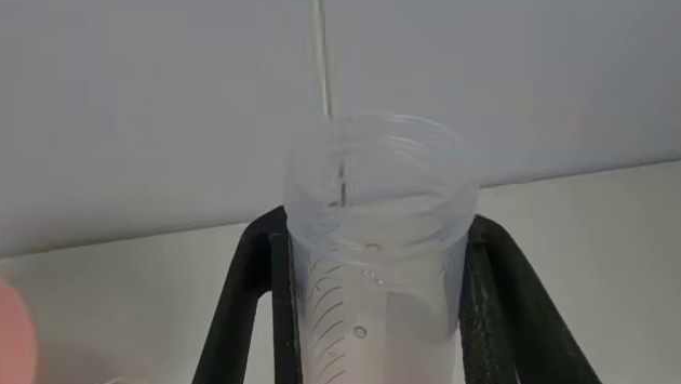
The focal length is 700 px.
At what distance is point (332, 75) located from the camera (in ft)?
1.20

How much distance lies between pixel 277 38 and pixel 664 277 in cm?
24.2

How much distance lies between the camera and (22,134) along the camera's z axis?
36.1 cm

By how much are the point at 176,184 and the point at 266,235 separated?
0.29m

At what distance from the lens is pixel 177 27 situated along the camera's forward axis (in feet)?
1.09

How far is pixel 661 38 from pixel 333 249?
33.0 cm

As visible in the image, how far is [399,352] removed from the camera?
0.390ft

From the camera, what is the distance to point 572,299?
37.6cm

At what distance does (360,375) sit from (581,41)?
0.30m

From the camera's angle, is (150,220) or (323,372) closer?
(323,372)

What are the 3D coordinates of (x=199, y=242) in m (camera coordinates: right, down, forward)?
(-0.086, 0.031, 0.420)

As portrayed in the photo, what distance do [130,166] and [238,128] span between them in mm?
65

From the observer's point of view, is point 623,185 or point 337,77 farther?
point 623,185

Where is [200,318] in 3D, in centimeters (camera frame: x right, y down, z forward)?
(-7.8, 7.1, 38.1)

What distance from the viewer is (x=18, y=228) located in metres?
0.41

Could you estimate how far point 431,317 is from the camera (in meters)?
0.12

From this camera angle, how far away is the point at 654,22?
372mm

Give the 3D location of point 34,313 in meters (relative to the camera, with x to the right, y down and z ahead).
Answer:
(-0.177, 0.070, 0.390)

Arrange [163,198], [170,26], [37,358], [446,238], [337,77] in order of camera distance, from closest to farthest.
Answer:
[446,238] → [37,358] → [170,26] → [337,77] → [163,198]

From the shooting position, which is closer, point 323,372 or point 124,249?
point 323,372

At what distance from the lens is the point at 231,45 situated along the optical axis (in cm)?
34.6

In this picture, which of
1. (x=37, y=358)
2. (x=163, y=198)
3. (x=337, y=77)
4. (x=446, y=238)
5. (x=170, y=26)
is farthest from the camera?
(x=163, y=198)

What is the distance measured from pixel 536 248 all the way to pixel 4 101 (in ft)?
0.97
